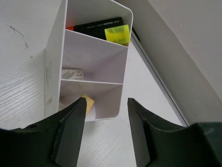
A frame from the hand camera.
Q1. Fingertips: closer than 10 cm to the tray at pixel (55,62)? Return a boolean.
A1. True

